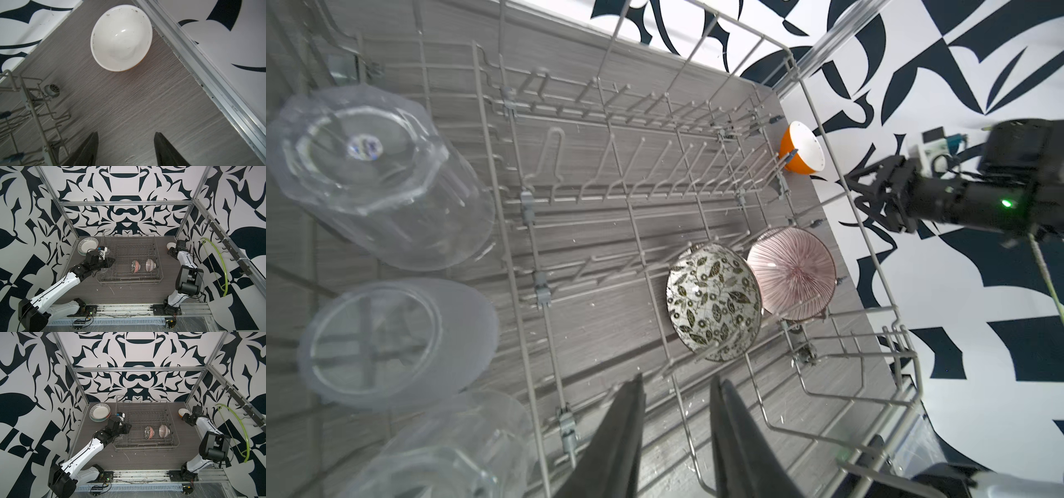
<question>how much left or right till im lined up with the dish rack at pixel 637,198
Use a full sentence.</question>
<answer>To be in line with the dish rack at pixel 637,198, the fingertips should slide 4.9cm left.</answer>
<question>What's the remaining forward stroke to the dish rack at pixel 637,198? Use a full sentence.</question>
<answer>Depth-wise, along the approach, the dish rack at pixel 637,198 lies in front of the fingers by 30.3cm.</answer>
